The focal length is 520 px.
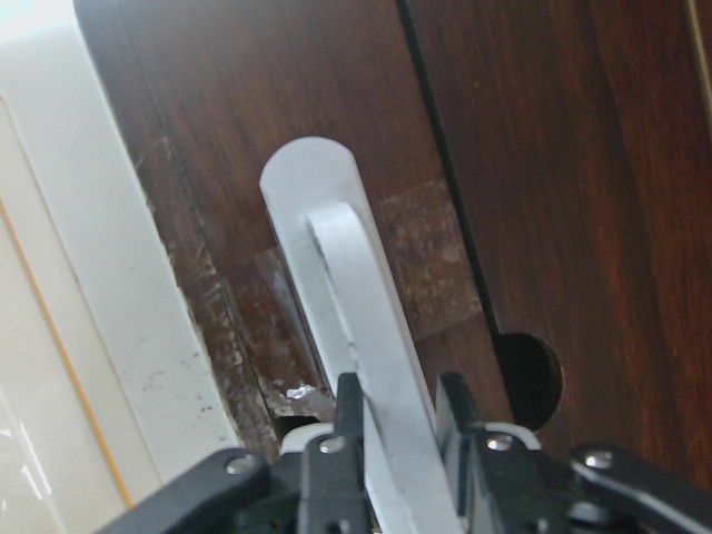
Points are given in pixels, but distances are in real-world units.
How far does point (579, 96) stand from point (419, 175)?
6.1 centimetres

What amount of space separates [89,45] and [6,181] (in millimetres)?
46

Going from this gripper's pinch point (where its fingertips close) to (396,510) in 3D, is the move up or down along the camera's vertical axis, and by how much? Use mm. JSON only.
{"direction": "down", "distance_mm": 37}

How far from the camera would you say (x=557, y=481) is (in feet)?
0.335

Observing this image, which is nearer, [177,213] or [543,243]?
[177,213]

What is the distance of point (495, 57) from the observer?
6.59 inches

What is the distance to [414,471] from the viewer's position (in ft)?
0.456

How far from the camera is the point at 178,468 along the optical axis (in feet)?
0.553

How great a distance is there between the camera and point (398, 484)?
0.141 metres

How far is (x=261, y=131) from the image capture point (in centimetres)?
15.6

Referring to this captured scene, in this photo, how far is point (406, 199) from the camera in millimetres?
166

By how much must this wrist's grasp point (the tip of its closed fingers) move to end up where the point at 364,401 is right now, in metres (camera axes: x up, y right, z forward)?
(0.003, -0.012, -0.025)

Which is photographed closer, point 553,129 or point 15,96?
point 15,96

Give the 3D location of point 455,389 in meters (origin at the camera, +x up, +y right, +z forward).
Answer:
(-0.033, 0.024, 0.136)

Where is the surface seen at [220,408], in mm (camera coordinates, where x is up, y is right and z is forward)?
(-47, -47, 169)

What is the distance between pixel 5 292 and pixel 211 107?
0.268 ft

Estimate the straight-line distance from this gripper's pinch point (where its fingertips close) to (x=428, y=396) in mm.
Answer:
8

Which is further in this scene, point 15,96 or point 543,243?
point 543,243

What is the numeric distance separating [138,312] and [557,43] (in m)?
0.159

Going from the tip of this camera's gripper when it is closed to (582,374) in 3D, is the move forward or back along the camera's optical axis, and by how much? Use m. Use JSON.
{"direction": "forward", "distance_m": 0.027}

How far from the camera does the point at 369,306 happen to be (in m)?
0.133

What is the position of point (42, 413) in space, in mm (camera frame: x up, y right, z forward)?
(-45, -99, 159)

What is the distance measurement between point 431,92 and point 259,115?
0.177 ft

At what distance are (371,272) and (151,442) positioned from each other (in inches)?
3.73

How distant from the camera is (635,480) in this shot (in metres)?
0.095
